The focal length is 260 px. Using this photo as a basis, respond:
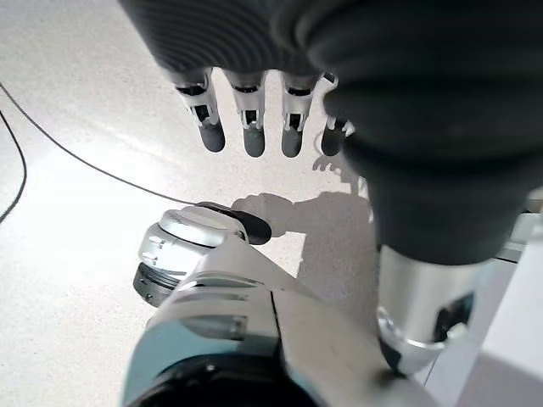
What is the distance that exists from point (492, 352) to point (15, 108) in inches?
41.12

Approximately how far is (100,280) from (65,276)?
0.072m

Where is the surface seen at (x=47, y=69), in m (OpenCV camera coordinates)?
(-0.457, -0.324, 0.539)

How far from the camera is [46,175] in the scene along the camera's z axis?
1.832 feet

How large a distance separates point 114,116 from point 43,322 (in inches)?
18.94

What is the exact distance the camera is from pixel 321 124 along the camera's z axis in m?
0.675

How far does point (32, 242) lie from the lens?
0.563m

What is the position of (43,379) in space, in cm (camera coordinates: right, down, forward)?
(-50.4, 35.0, 58.6)

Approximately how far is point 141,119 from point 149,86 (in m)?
0.074

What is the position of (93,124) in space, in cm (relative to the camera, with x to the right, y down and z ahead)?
(-37.3, -21.8, 56.3)

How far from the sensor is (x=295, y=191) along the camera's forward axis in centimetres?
68.5

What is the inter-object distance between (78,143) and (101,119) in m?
0.071

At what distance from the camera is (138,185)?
1.921ft

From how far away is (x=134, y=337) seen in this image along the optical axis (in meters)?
0.600

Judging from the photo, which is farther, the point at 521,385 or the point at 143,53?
the point at 143,53

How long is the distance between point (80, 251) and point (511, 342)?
0.857 meters

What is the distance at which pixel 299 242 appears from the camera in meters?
0.701

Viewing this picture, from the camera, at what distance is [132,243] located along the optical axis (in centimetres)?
59.2

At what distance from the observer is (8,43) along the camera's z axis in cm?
52.4
